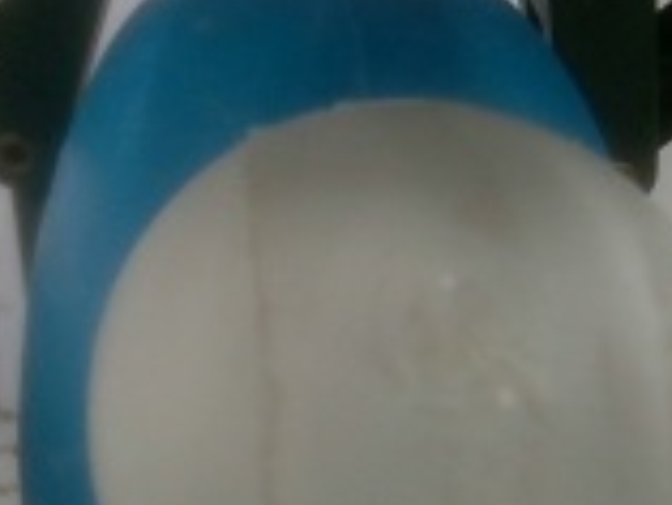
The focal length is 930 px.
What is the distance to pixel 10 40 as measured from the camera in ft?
0.328

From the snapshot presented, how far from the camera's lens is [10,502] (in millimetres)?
268

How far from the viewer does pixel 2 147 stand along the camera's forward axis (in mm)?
105

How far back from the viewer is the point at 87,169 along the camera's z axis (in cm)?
8.5

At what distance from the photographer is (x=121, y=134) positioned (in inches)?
3.24

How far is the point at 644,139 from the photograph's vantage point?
0.084 m
